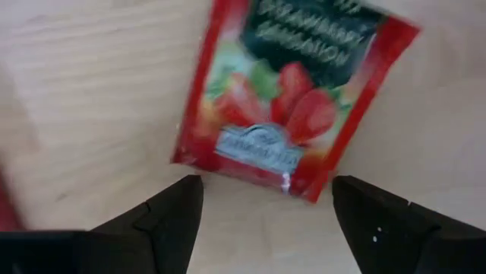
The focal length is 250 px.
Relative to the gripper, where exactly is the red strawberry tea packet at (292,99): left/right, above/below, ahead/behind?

0.8 cm to the right; 3.6 cm up; 0.2 cm back

